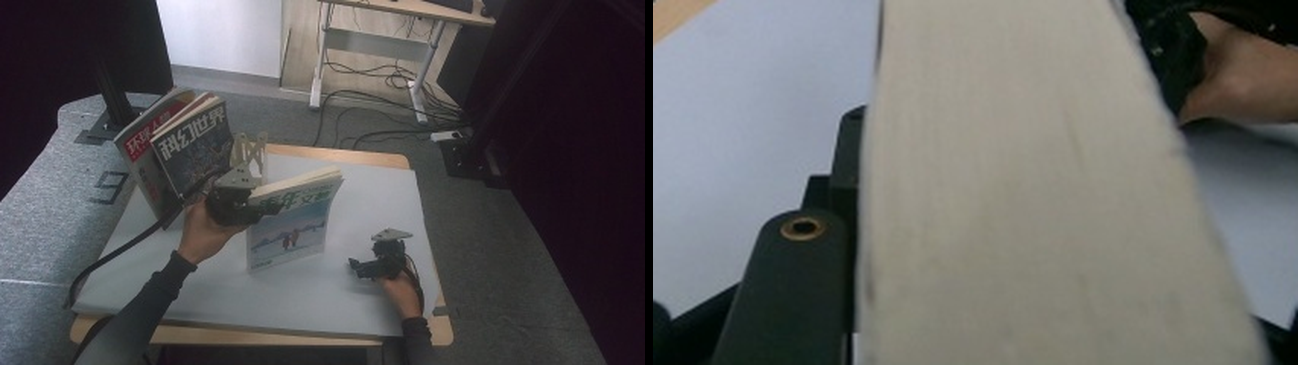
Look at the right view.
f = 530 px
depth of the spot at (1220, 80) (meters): 0.34
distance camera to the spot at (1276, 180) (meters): 0.39
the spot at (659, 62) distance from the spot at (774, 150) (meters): 0.15
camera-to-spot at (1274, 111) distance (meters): 0.35
